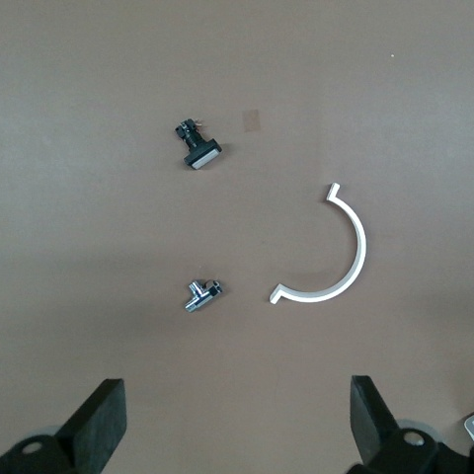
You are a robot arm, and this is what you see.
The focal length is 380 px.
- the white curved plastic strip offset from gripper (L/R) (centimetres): 3.6 to the right
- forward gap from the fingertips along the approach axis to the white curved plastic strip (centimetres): 39.0
